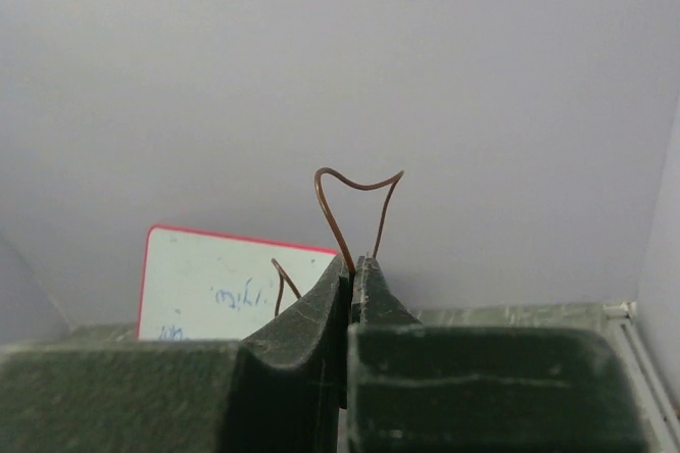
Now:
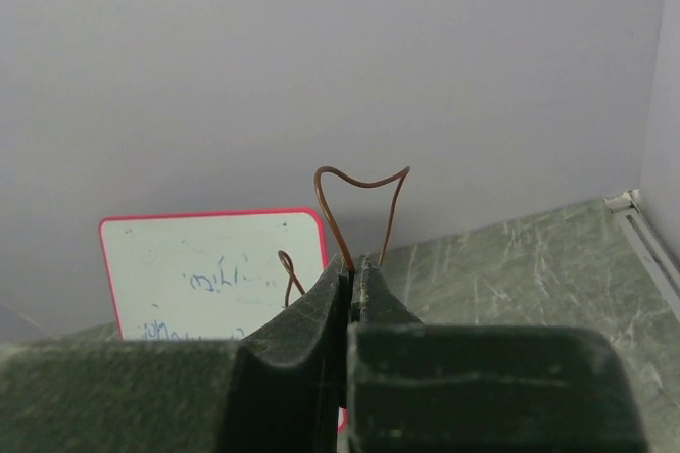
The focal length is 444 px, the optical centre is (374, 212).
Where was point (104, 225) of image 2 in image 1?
[153, 232]
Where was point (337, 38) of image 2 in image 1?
[391, 117]
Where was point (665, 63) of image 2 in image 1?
[667, 192]
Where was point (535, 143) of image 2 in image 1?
[545, 239]
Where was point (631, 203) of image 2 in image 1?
[627, 314]
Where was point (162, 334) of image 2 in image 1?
[177, 337]
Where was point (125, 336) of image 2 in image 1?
[141, 336]
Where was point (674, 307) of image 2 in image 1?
[652, 416]
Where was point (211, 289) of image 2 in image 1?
[233, 306]
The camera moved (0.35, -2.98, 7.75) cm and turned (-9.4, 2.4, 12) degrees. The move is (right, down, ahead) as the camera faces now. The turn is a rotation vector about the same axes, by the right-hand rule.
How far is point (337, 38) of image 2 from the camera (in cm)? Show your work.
In image 1: (391, 117)
Lens distortion: small
With the camera's turn undone = (391, 117) rotated by (9.4, -2.4, -12) degrees = (344, 38)
Shift in x = 344 - 337 = 7 px, too small to triangulate
Estimated depth ≈ 54.1 cm
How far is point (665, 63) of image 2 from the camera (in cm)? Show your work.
In image 1: (667, 192)
Lens distortion: small
With the camera's turn undone = (667, 192) rotated by (9.4, -2.4, -12) degrees = (632, 60)
Shift in x = 632 - 665 = -33 px
Pixels from centre = 632 - 374 = 258 px
Depth = (focal length × move right - pixels from centre × move ahead) / shift = (444 × 0.35 - 258 × 7.75) / (-33) = (155.4 - 1999.5) / (-33) = -1844.1 / (-33) = 55.9 cm
